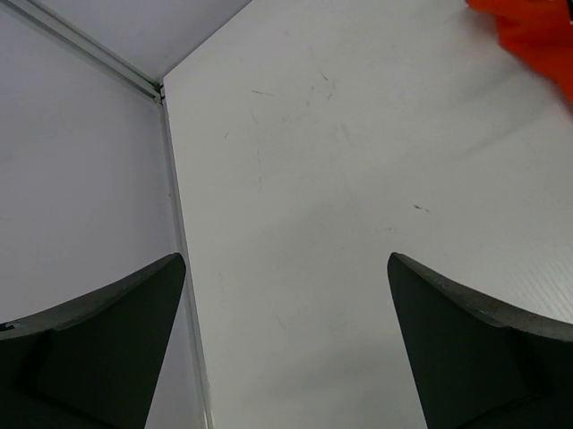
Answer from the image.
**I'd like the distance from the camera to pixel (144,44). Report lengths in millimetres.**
Somewhere near 604 millimetres.

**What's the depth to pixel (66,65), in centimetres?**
53 centimetres from the camera.

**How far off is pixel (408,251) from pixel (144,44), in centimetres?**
57 centimetres

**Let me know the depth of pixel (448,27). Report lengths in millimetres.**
About 357 millimetres from the camera.

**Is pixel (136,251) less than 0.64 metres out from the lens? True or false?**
true

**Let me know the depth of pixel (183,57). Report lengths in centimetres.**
It's about 63 centimetres away.

